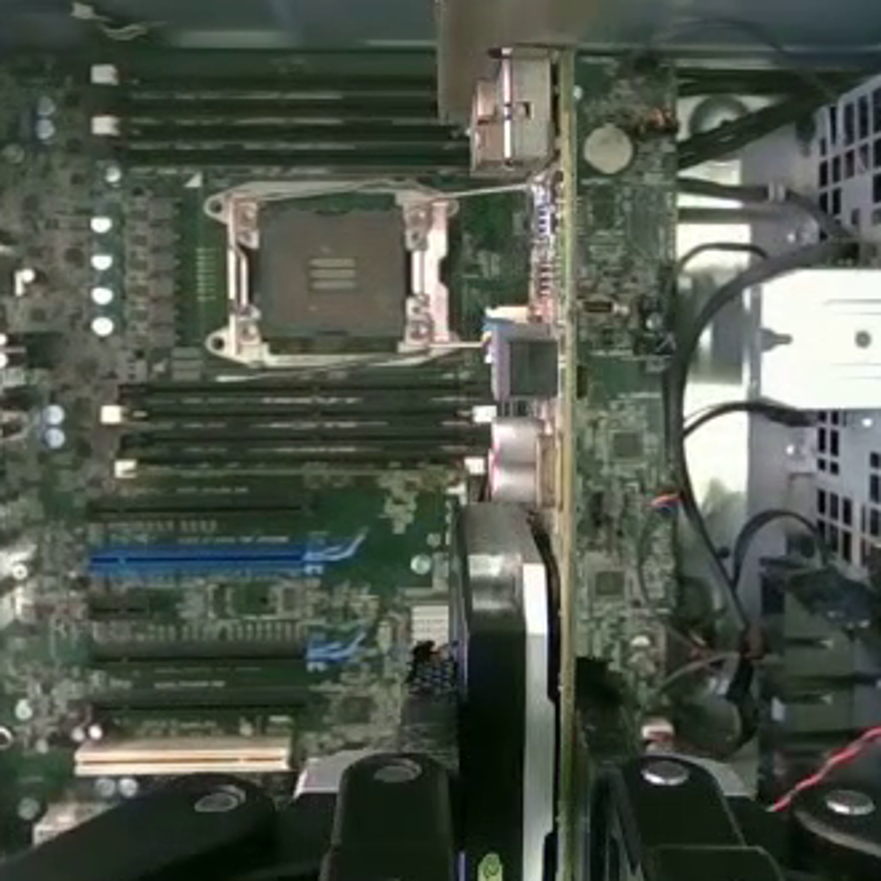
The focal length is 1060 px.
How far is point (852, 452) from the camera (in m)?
0.415
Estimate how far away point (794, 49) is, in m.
0.429
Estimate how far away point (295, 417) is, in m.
0.430
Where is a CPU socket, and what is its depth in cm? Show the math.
Position in the image: (337, 262)
Edges: (228, 274), (441, 274)
Size in the image = 441 − 228 = 213 px
True size ≈ 8.7 cm
Depth = focal length × true size ÷ size in the image = 1060 × 8.7 ÷ 213 = 43.3 cm
